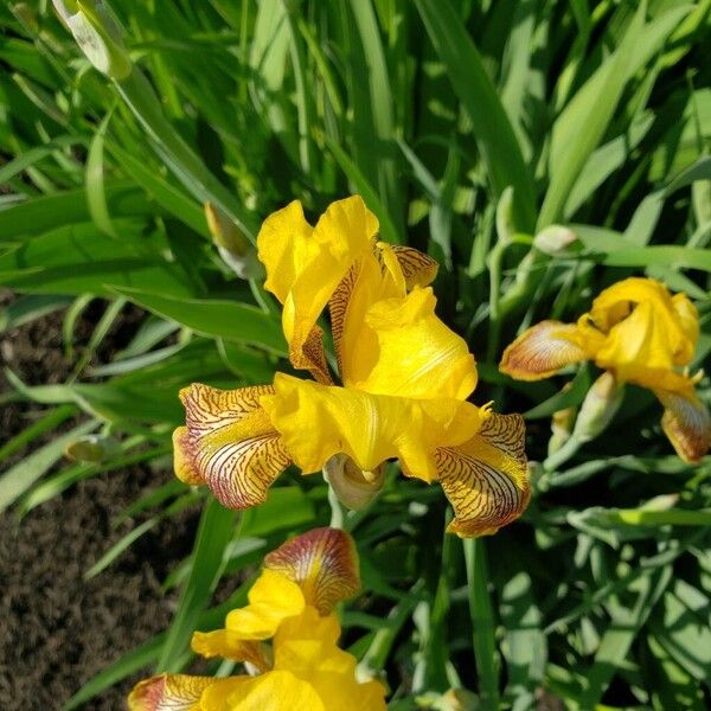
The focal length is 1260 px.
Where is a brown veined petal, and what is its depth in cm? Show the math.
Location: (487, 476)
Edge pixels: (467, 537), (506, 415)
Apparent size = √((506 - 467)² + (537 - 415)²) = 128 px
Physical size ≈ 4.0 cm
Depth = focal length × physical size / apparent size = 1260 × 4.0 / 128 = 39.4 cm
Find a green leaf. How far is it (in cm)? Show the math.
Location: (198, 581)
Edge pixels: (167, 671), (223, 507)
Apparent size = √((223 - 167)² + (671 - 507)²) = 173 px
Physical size ≈ 6.9 cm
Depth = focal length × physical size / apparent size = 1260 × 6.9 / 173 = 50.3 cm
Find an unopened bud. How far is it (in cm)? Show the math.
Location: (232, 244)
Edge pixels: (205, 203), (256, 277)
Apparent size = √((256 - 205)² + (277 - 203)²) = 90 px
Physical size ≈ 3.1 cm
Depth = focal length × physical size / apparent size = 1260 × 3.1 / 90 = 43.4 cm
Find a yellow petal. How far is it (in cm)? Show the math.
Location: (366, 426)
Edge pixels: (269, 416), (471, 435)
Apparent size = √((471 - 269)² + (435 - 416)²) = 203 px
Physical size ≈ 5.7 cm
Depth = focal length × physical size / apparent size = 1260 × 5.7 / 203 = 35.4 cm
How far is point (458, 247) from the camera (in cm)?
60.4
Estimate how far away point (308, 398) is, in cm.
35.0
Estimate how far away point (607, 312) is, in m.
0.447
